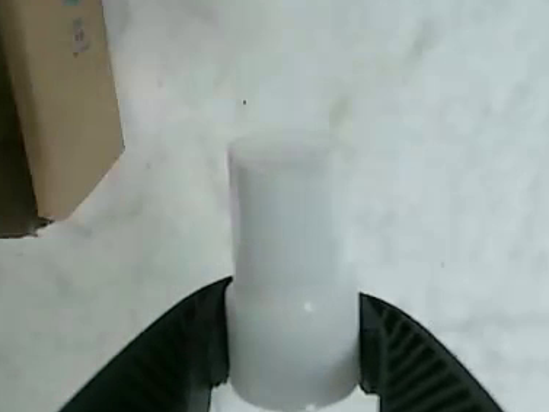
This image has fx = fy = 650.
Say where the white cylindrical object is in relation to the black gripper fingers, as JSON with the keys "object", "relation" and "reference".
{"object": "white cylindrical object", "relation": "between", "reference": "black gripper fingers"}

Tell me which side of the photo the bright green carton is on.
The carton is on the left side, but it's brown rather than bright green.

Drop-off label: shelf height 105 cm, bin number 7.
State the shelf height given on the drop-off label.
The shelf height on the label is 105 cm.

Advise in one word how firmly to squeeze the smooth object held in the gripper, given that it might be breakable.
Gently

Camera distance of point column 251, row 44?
18.6cm

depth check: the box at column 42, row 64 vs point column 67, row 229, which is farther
Point column 67, row 229

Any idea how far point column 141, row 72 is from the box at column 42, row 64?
5.3cm

